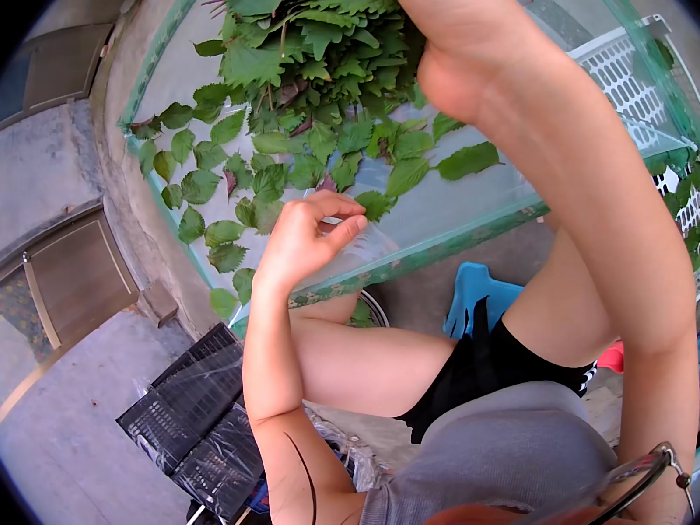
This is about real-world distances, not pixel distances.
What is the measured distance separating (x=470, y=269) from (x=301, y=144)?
54.7 cm

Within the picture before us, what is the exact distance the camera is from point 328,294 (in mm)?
335

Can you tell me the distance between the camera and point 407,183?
30.5cm

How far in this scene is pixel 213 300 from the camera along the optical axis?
1.585 feet

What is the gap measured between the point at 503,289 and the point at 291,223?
55.8cm

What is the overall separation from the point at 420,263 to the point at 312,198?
0.131 meters

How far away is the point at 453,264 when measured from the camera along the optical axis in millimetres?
743

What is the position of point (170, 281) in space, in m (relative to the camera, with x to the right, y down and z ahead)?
(-1.278, 0.126, 1.592)

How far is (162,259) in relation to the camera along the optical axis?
1.517 metres

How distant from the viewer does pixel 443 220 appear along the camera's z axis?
23.5cm

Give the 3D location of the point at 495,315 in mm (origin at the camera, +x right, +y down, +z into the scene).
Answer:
(315, 115, 513)

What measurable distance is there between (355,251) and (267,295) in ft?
0.357

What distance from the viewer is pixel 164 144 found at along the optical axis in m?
0.419

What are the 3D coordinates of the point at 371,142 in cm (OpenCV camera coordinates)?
(3.1, -17.9, 37.0)

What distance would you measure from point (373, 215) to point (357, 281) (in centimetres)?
8.1

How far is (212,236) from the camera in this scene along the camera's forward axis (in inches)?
18.42

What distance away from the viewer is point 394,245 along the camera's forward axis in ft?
0.876

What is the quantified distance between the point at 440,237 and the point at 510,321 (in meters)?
0.268
